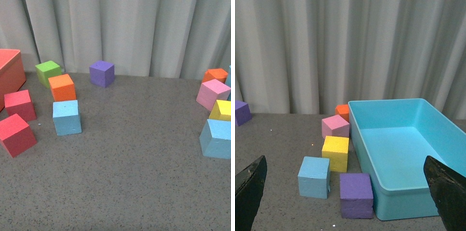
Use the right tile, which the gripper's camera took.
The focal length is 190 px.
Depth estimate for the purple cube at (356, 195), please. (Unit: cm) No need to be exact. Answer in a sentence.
From where the picture was taken, the purple cube at (356, 195) is about 34 cm away.
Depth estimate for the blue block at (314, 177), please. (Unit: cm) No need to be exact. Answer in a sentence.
From where the picture was taken, the blue block at (314, 177) is about 38 cm away.
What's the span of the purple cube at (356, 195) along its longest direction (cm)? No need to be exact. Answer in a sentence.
A ruler laid along the purple cube at (356, 195) would read about 8 cm.
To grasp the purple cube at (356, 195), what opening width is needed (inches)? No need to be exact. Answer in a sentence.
To fit around the purple cube at (356, 195), the fingers should spread 2 in.
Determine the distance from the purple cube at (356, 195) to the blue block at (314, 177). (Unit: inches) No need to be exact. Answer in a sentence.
The actual distance between the purple cube at (356, 195) and the blue block at (314, 177) is close to 3 in.
